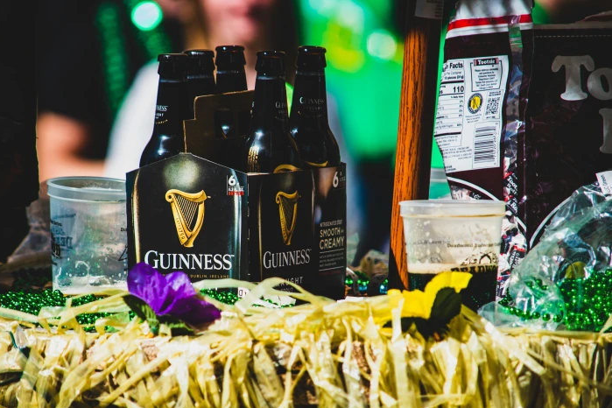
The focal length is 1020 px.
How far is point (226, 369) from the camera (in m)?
0.737
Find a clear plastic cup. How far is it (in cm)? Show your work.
Location: (87, 234)
Edge pixels: (86, 177), (89, 292)
Apparent size = √((89 - 86)² + (292 - 177)²) = 115 px
True size ≈ 10.7 cm
Depth = focal length · true size / apparent size = 1020 · 10.7 / 115 = 94.9 cm
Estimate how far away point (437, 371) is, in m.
0.743
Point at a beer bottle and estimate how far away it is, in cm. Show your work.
Location: (270, 121)
Edge pixels: (269, 172), (271, 51)
Apparent size = √((271 - 269)² + (172 - 51)²) = 121 px
True size ≈ 10.7 cm
Depth = focal length · true size / apparent size = 1020 · 10.7 / 121 = 90.2 cm
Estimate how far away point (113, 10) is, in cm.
113.9
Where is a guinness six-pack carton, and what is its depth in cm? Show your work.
Location: (238, 214)
Edge pixels: (126, 182), (345, 243)
Apparent size = √((345 - 126)² + (243 - 182)²) = 227 px
True size ≈ 19.4 cm
Depth = focal length · true size / apparent size = 1020 · 19.4 / 227 = 87.2 cm
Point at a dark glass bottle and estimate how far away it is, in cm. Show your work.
Location: (313, 110)
Edge pixels: (306, 46), (318, 166)
Apparent size = √((318 - 306)² + (166 - 46)²) = 121 px
True size ≈ 11.3 cm
Depth = focal length · true size / apparent size = 1020 · 11.3 / 121 = 95.3 cm
